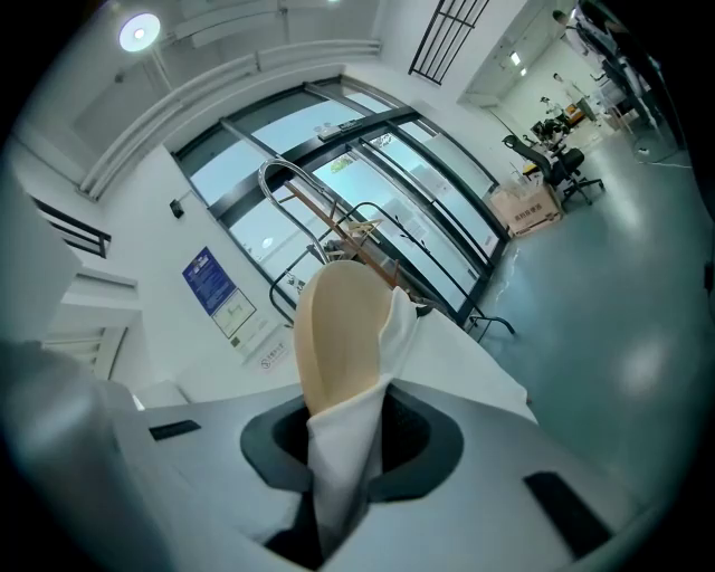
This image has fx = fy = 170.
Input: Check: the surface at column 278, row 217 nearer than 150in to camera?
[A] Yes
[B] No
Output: A
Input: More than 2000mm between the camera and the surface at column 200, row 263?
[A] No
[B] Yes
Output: A
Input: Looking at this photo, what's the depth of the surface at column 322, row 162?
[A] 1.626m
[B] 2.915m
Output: A
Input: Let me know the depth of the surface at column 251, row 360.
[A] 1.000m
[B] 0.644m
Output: A
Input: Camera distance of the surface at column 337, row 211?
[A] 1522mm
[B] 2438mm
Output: A
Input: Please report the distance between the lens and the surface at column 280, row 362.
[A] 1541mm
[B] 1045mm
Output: B
